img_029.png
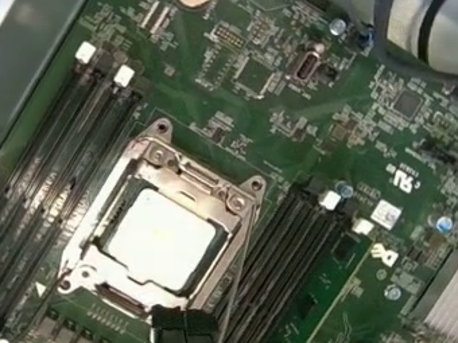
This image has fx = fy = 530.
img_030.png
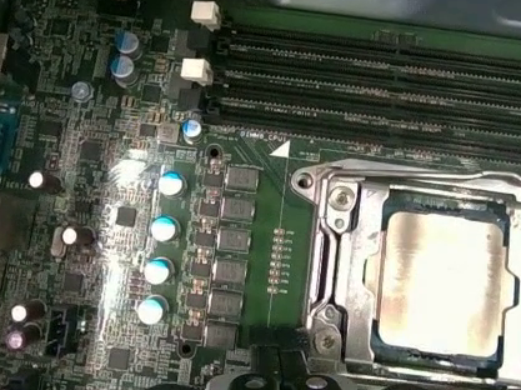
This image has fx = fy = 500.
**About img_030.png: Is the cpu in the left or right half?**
right

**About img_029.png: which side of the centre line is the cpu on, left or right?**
left

